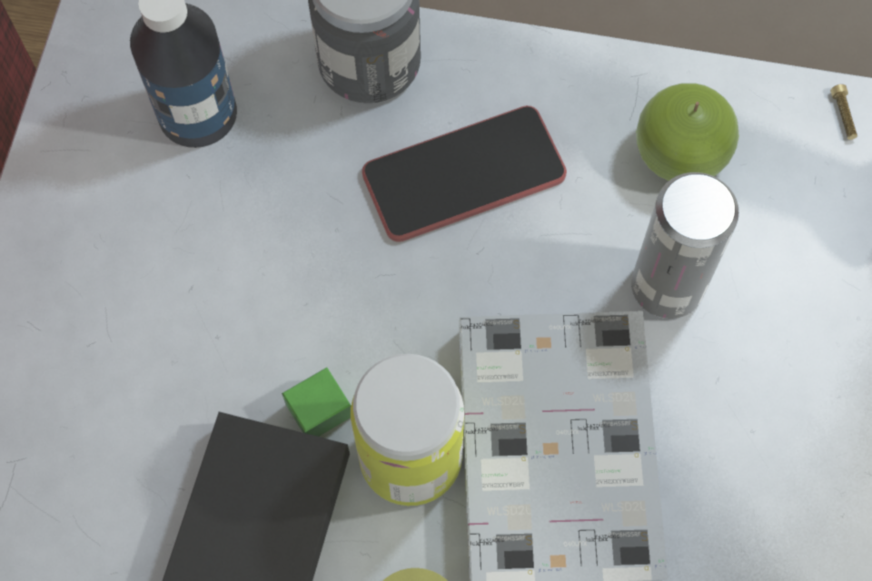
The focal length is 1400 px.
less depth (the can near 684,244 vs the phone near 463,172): can
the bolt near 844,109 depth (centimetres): 106
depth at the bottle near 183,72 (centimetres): 96
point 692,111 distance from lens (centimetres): 99
